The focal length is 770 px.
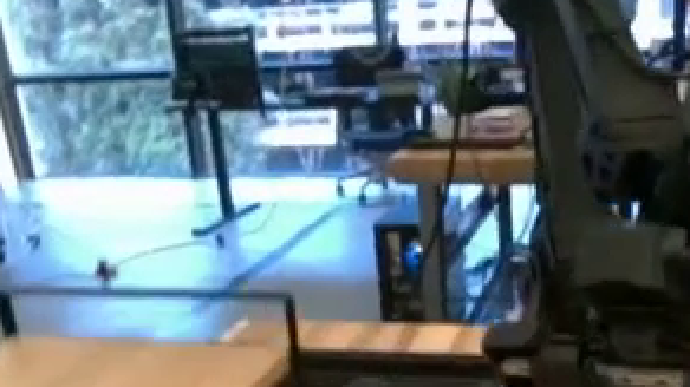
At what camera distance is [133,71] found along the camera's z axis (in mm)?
5012

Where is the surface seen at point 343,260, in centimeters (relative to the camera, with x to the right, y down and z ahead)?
(0.5, 33.0, 373.1)

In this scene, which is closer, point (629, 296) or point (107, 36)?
point (629, 296)

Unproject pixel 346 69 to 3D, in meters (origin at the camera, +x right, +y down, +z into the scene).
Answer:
(0.025, -0.651, 4.228)

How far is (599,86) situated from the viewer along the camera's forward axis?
515 millimetres

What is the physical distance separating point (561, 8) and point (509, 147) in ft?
4.373

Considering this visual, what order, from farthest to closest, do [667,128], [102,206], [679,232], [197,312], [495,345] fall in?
[102,206] → [197,312] → [667,128] → [495,345] → [679,232]

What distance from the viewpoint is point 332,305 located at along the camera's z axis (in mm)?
3166

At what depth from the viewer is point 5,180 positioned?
5.247 m

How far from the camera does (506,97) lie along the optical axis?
1.909 m

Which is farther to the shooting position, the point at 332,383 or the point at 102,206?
the point at 102,206

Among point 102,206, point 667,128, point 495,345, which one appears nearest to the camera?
point 495,345

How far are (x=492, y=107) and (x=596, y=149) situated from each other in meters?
1.471

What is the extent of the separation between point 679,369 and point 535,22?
0.330 meters

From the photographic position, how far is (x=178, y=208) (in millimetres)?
4867

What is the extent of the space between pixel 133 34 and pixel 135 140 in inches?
25.20

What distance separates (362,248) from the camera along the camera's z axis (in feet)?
12.734

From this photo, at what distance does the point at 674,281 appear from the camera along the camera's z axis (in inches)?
14.25

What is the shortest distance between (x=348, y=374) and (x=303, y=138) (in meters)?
3.919

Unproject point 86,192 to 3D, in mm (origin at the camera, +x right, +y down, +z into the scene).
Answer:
(-1614, 13, 5192)

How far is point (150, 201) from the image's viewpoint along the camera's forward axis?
5.032 meters

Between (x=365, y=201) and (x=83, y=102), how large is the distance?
188.4 cm

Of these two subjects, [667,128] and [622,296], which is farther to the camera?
[667,128]
